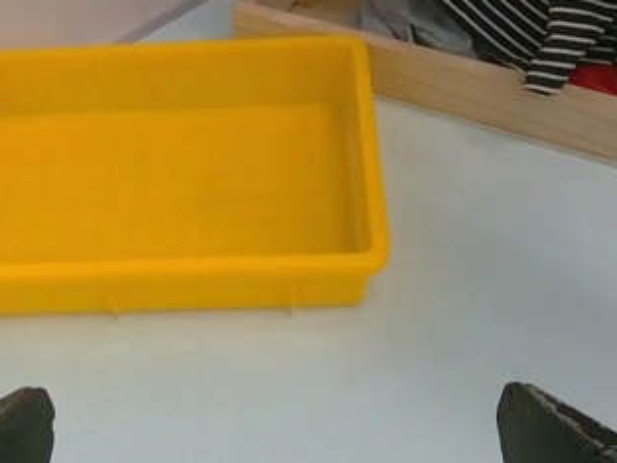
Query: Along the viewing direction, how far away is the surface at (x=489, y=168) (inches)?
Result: ~25.1 inches
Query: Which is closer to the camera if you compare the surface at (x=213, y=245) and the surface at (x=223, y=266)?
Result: The surface at (x=223, y=266)
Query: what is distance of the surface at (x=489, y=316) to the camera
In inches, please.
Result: ~21.1 inches
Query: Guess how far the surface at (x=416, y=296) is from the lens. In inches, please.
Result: ~21.6 inches
